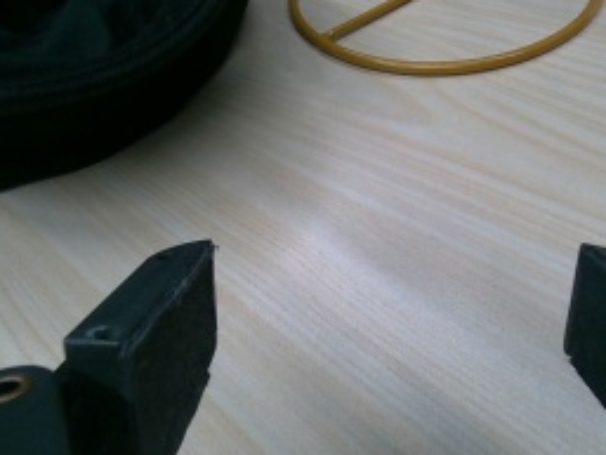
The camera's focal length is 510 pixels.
> From the viewpoint of this shot, is the spot at <31, 55> under 10 cm away? Answer yes or no.
No
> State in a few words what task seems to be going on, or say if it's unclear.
Unclear; nothing is being held
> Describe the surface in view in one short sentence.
It is a pale surface with a wood-grain pattern.
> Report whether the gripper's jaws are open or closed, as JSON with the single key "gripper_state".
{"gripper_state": "open"}
